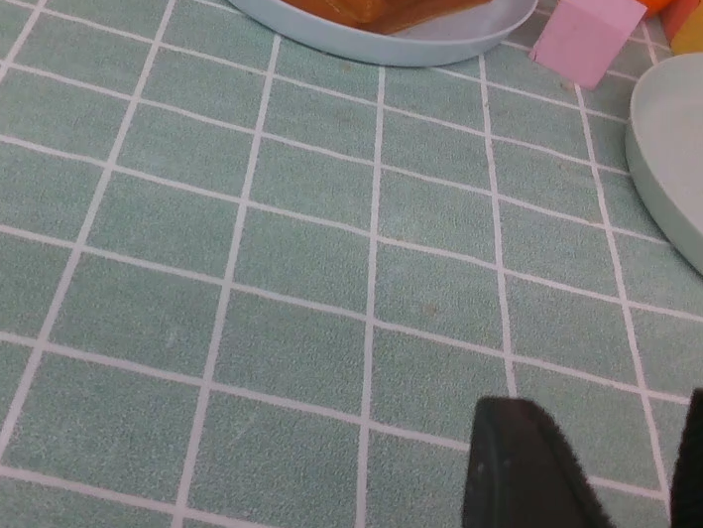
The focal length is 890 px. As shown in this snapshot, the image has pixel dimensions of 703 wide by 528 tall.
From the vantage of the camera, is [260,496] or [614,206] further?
[614,206]

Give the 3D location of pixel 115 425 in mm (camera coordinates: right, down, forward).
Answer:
(-63, 43, 236)

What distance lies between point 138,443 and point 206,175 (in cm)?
11.3

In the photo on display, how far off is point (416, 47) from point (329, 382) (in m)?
0.180

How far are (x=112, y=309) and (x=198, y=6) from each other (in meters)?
0.178

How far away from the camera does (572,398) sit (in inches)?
11.74

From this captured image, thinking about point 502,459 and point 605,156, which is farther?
point 605,156

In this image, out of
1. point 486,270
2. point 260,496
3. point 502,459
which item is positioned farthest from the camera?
point 486,270

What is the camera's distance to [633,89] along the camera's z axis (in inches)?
17.68

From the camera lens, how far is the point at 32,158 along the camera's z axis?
29.2 centimetres

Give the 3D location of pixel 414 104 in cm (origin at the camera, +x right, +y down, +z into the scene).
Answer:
(2.7, -6.9, 38.8)

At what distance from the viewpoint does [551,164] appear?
0.389 m

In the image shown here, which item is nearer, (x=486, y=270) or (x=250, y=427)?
(x=250, y=427)

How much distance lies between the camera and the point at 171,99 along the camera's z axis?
1.105ft

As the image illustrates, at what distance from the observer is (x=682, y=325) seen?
0.341 metres

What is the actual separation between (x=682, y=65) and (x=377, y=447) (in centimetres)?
27.4

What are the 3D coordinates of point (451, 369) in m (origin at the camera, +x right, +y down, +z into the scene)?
(0.031, 0.033, 0.290)

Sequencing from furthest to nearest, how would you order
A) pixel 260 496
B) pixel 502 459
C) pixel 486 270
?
pixel 486 270 > pixel 260 496 > pixel 502 459

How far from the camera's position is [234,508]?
229 mm

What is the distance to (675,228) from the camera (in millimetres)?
363

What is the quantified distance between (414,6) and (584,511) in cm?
33.3

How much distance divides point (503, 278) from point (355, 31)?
125 mm

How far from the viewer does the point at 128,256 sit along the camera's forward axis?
0.277 metres
